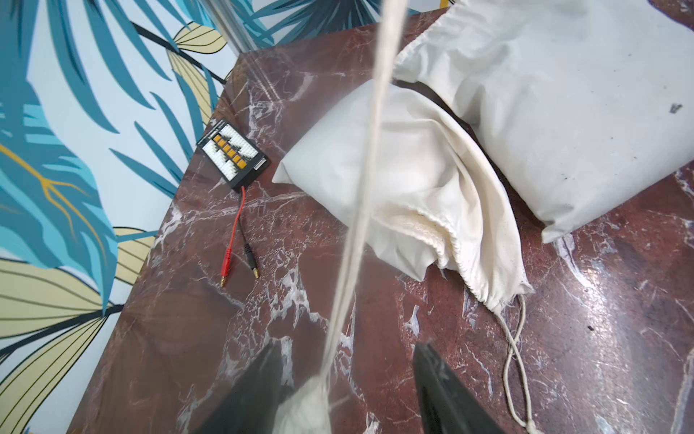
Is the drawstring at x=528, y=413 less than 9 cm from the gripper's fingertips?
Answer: no
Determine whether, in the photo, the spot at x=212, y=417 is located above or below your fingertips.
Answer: In the photo, the spot at x=212, y=417 is below the fingertips.
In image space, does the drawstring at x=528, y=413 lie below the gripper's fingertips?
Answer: Yes.
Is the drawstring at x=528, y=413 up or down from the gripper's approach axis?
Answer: In the gripper's frame, pointing straight at the drawstring at x=528, y=413 requires the gripper to move down.
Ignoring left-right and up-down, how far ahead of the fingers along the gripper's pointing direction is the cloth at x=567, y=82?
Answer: Counting only the direction the gripper points, the cloth at x=567, y=82 is ahead of the jaw tips by 156 mm.
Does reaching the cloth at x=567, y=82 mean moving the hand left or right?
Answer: The lateral correction needed for the cloth at x=567, y=82 is to the right.
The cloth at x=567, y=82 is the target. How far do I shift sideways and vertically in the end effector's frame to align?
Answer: To line the gripper up with the cloth at x=567, y=82 in its own frame, it should move 177 mm right and 90 mm up.
